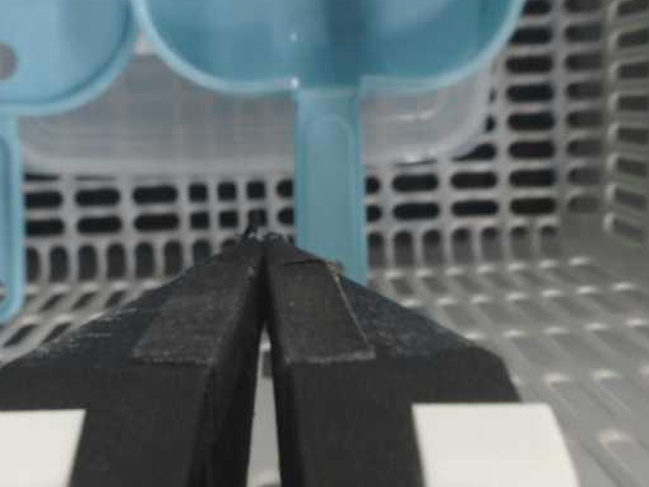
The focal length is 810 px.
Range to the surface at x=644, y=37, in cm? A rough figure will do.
37 centimeters.
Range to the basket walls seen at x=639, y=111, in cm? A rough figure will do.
38 centimeters.
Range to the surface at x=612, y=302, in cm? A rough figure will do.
37 centimeters.
